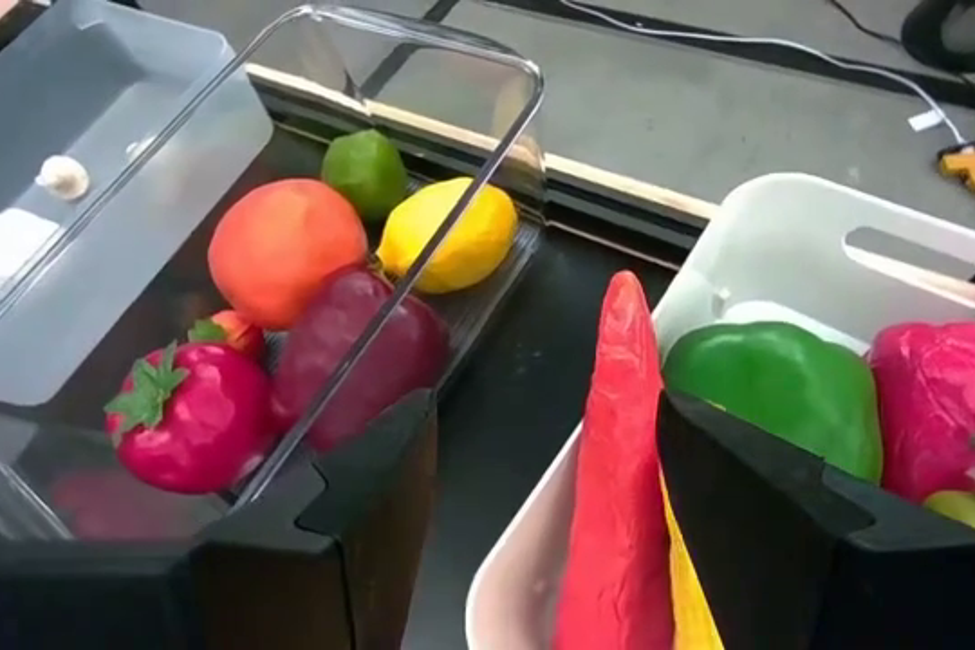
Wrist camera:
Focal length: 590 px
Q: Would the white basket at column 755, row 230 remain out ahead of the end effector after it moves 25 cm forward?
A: no
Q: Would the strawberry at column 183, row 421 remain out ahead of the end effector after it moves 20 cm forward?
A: no
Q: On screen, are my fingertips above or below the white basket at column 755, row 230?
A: below
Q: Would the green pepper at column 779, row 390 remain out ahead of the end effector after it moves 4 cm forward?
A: yes
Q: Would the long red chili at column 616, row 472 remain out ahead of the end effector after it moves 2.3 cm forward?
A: yes
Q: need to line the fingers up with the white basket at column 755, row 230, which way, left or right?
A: right
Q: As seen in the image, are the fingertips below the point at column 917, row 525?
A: no
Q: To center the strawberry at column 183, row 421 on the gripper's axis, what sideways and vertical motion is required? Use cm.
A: 14.3 to the left, 6.6 down
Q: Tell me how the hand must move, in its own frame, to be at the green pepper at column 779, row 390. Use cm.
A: 7.5 to the right, 2.8 down, 6.8 forward
